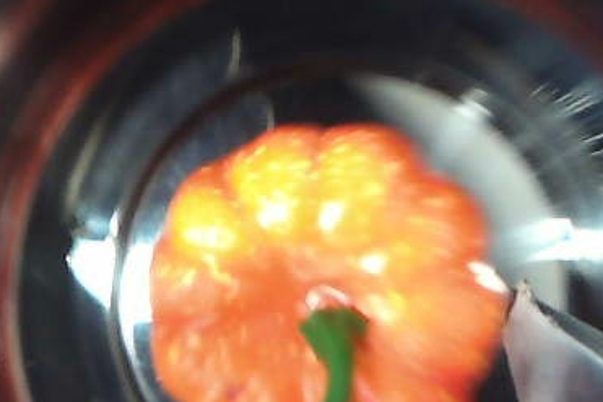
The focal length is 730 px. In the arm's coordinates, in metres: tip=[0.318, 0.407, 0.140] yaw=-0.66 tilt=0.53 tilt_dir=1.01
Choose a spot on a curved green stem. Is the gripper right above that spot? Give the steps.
Curved green stem: pixel (334, 342)
Going straight down, the gripper lands at: (255, 307)
Offset right in the picture ≈ 0.015 m
Offset up in the picture ≈ -0.006 m
Picture right, in the arm's axes = (cos(yaw), sin(yaw)) = (cos(-0.66), sin(-0.66)) = (0.790, -0.613)
Picture up, in the arm's axes = (-sin(yaw), cos(yaw)) = (0.613, 0.790)
Move = offset right · picture right + offset up · picture up = 0.015 · (0.790, -0.613) + (-0.006) · (0.613, 0.790) = (0.008, -0.014) m
New position = tip + move = (0.318, 0.407) + (0.008, -0.014) = (0.326, 0.393) m
Length of the move = √(0.008² + (-0.014)²) = 0.016 m
Lined up (within 0.02 m)? 0.016 < 0.02, so yes
